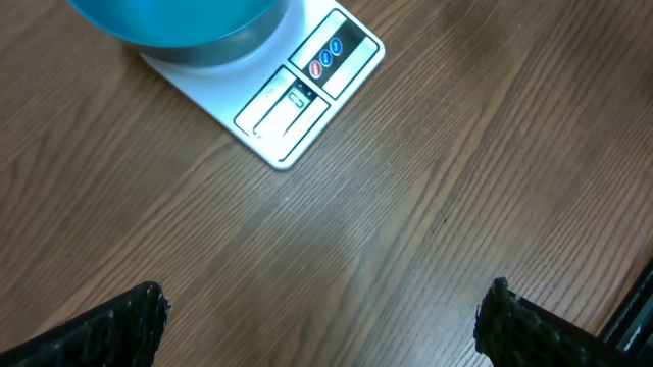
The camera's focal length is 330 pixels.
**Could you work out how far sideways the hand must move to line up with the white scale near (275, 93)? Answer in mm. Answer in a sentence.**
The left/right displacement of the white scale near (275, 93) relative to the tool tip is 45 mm left.

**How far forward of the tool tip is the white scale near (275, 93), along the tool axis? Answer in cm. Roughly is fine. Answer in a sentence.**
The gripper's remaining advance to be level with the white scale near (275, 93) is 22 cm.

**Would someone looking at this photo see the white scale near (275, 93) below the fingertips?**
No.

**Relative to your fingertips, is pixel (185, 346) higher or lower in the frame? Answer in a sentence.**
Pixel (185, 346) is lower in the frame.

